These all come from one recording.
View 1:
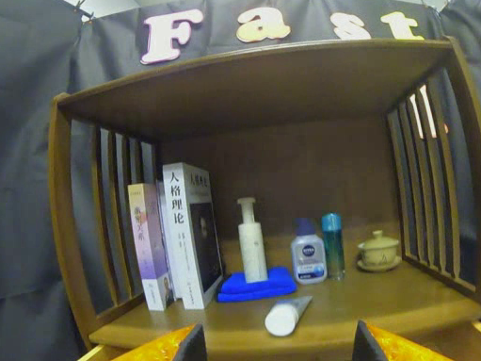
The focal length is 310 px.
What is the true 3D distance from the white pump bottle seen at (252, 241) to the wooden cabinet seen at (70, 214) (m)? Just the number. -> 0.321
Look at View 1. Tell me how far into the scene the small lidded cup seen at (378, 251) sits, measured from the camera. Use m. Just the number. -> 0.513
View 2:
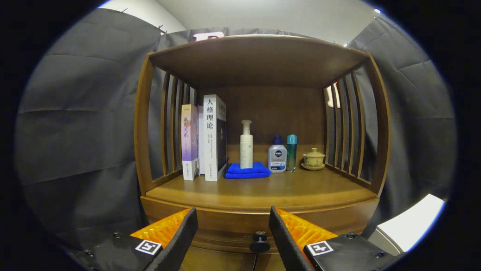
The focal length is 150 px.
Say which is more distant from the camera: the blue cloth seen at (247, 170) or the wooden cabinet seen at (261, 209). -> blue cloth
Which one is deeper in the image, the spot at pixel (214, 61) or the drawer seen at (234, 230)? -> spot at pixel (214, 61)
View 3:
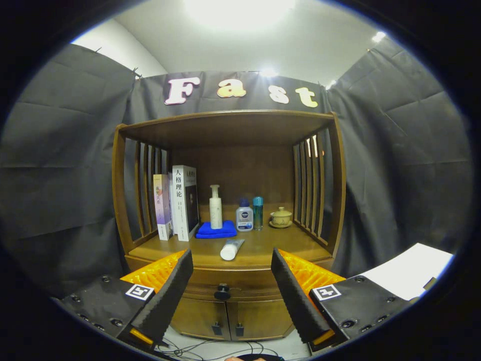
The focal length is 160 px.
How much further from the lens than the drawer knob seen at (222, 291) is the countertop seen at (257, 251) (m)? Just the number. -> 0.112
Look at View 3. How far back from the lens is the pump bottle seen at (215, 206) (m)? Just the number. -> 0.565
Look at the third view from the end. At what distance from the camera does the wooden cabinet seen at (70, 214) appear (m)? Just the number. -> 0.388
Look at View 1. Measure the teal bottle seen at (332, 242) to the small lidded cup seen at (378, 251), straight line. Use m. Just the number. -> 0.091
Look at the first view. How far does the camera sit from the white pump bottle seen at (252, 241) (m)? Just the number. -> 0.554
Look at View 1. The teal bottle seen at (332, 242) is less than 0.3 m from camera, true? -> nope
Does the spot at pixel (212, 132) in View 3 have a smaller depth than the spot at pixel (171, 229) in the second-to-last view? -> nope
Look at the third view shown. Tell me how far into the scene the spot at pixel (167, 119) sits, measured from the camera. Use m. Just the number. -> 0.335
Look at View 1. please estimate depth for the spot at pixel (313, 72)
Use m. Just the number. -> 0.390
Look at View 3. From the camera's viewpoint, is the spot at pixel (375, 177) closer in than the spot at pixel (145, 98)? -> yep
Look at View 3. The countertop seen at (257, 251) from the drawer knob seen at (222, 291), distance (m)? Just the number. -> 0.157
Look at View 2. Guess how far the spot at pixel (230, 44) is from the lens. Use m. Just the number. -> 0.287
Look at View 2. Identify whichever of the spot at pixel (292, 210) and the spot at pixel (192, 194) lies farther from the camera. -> spot at pixel (192, 194)
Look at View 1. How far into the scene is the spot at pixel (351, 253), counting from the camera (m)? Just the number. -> 0.611
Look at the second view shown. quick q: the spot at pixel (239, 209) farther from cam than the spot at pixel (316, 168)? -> nope
